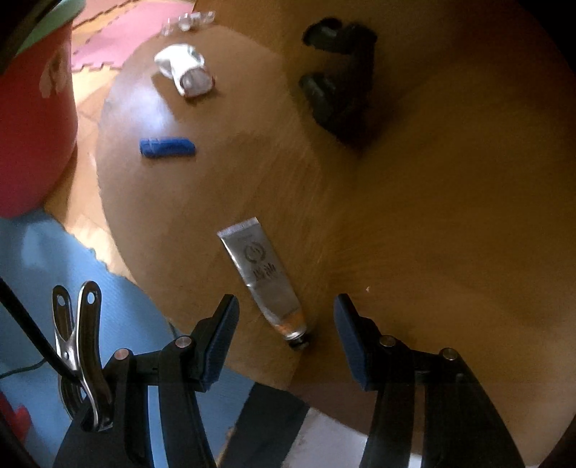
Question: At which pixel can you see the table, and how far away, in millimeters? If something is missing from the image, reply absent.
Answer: (432, 179), 151mm

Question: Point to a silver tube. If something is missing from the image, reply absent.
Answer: (260, 277)

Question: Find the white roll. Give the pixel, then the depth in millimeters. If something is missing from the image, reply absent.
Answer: (185, 68), 146mm

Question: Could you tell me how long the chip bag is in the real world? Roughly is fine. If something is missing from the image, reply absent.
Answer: absent

